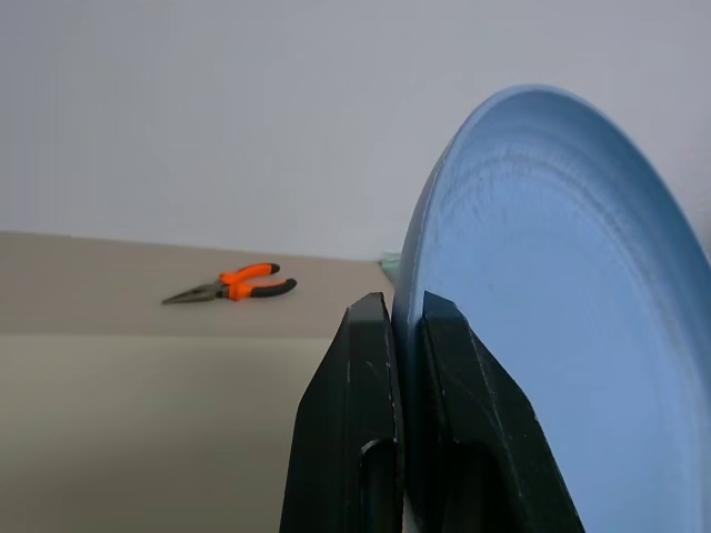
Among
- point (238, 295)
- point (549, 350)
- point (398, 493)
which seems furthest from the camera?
point (238, 295)

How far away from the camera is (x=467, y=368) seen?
0.226 ft

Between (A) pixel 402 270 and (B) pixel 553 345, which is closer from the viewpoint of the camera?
(A) pixel 402 270

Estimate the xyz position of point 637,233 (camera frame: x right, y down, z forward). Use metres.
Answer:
(0.129, -0.016, 0.200)

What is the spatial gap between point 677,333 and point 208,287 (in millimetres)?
420

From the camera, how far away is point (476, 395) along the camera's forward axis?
0.214 feet

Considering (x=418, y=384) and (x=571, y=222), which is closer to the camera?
(x=418, y=384)

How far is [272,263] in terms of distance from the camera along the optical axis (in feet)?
1.84

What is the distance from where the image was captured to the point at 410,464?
0.239 ft

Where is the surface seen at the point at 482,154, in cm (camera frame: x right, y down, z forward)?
(4.2, -3.8, 14.5)

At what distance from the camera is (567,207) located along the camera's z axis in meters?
0.18

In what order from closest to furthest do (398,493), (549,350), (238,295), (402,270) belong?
1. (398,493)
2. (402,270)
3. (549,350)
4. (238,295)

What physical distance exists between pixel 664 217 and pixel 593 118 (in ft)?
0.20

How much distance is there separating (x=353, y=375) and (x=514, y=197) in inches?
4.48

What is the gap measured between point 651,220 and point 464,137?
0.13 meters

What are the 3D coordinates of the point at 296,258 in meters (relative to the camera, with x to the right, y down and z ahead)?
(-0.085, -0.016, 0.626)

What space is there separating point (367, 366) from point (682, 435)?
0.19 metres

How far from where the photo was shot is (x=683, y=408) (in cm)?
19.1

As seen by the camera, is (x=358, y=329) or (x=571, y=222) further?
(x=571, y=222)

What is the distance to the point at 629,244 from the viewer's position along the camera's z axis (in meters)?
0.20

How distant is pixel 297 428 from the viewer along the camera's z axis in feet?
0.21

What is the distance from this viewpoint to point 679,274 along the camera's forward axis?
0.20 metres
